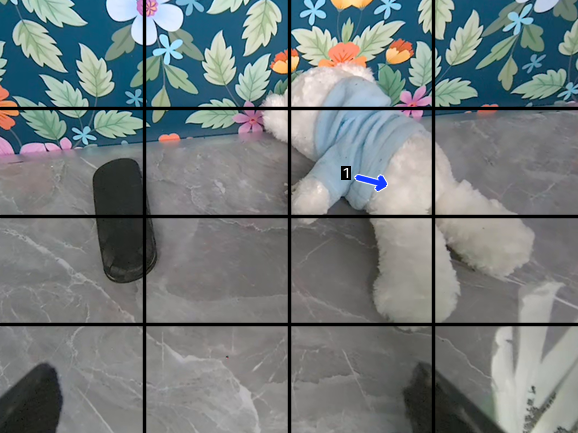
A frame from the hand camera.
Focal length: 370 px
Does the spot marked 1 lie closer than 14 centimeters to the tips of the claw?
no
